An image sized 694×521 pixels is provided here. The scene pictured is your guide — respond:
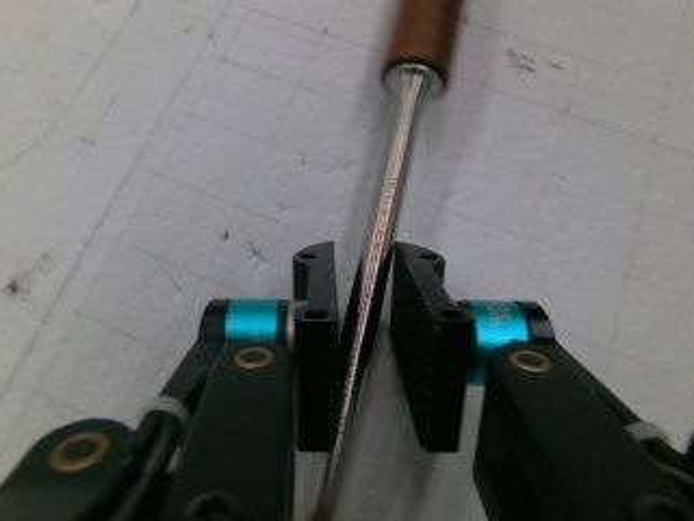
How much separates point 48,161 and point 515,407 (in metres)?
0.12

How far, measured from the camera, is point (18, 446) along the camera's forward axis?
99 mm

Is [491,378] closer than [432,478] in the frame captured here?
Yes

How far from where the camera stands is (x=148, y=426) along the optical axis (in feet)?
0.19

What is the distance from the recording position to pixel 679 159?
0.13 metres

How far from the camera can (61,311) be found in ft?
0.36

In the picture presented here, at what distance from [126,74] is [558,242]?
12.4 cm

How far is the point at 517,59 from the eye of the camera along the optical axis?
0.447 ft

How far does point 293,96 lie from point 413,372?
0.273ft

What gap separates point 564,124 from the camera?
5.13 inches

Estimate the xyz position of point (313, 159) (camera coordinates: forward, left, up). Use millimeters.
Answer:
(124, 9, 27)

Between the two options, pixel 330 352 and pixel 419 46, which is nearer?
pixel 330 352

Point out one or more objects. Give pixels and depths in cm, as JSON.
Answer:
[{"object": "handle", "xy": [423, 33], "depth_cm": 12.6}, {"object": "thin metal shaft", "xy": [395, 163], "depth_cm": 12.1}]

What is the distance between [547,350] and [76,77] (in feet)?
0.45

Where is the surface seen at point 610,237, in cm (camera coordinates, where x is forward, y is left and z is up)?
(12.1, -6.6, 0.6)

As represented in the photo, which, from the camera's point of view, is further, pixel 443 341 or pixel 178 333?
pixel 178 333

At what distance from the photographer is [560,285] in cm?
11.7

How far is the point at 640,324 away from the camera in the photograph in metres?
0.12
